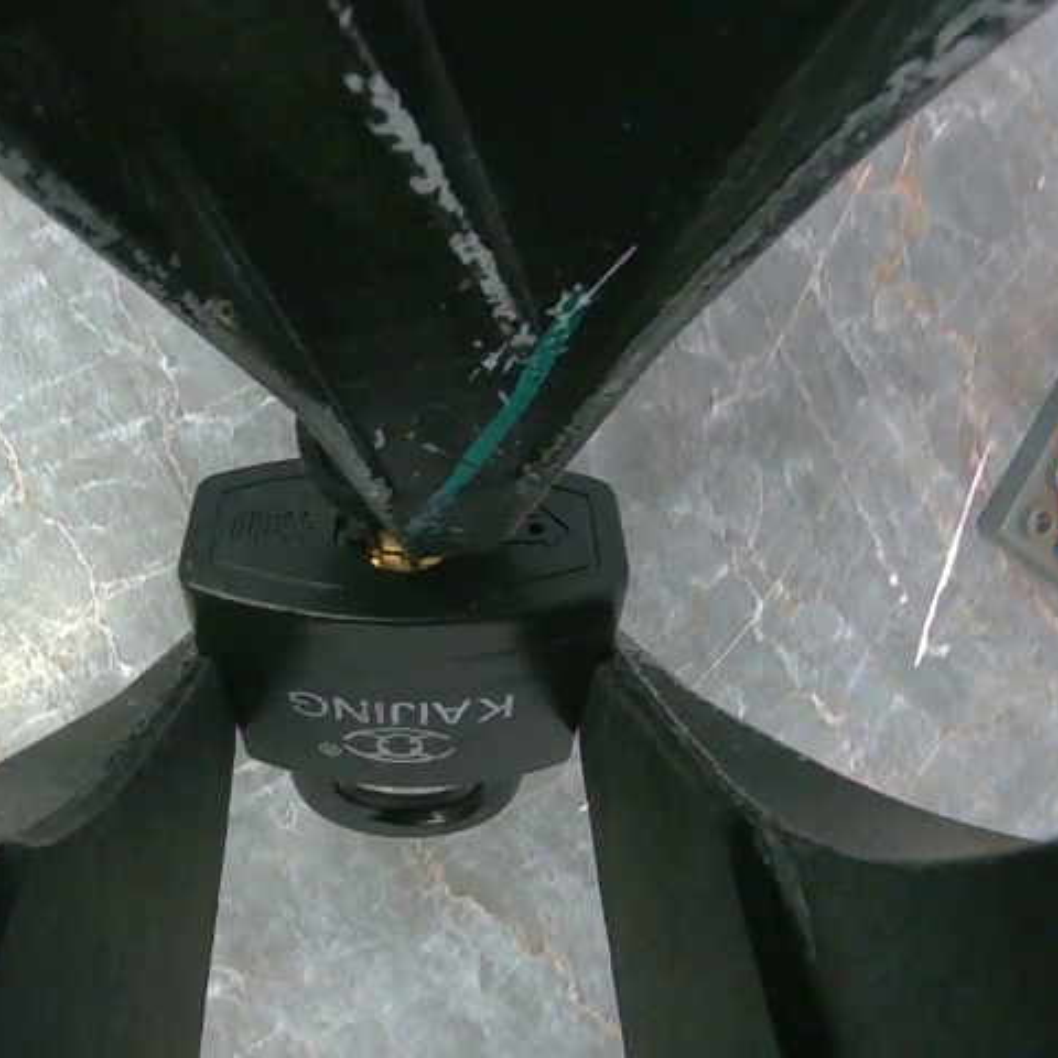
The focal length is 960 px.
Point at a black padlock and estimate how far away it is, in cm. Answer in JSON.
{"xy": [404, 677], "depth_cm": 12.3}
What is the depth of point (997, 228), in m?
0.272
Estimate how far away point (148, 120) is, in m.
0.066
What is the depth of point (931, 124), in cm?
26.2
